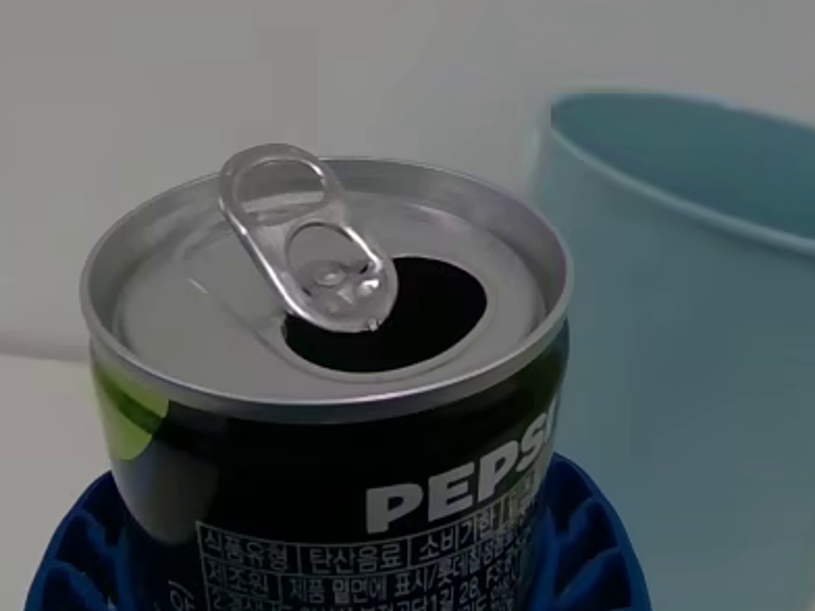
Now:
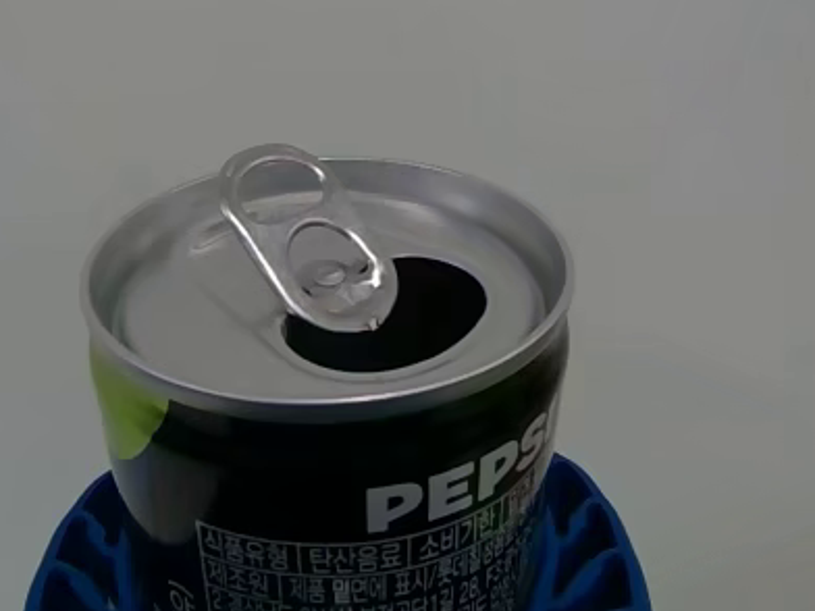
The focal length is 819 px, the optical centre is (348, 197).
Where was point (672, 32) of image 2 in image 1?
out of view
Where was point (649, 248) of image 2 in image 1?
out of view
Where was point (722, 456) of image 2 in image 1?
out of view
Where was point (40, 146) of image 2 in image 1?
out of view
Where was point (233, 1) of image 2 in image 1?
out of view
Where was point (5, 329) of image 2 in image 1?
out of view
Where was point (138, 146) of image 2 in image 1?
out of view
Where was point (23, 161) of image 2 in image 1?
out of view
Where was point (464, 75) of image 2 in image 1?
out of view
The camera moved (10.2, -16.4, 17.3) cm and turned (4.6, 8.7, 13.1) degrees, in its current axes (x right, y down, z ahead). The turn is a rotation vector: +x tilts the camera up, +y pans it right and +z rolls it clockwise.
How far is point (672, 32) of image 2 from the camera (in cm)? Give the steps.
Same point in image 1: out of view, so can't triangulate
Estimated depth: about 25.0 cm
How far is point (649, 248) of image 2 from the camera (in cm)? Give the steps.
Same point in image 1: out of view, so can't triangulate
Estimated depth: about 27.3 cm
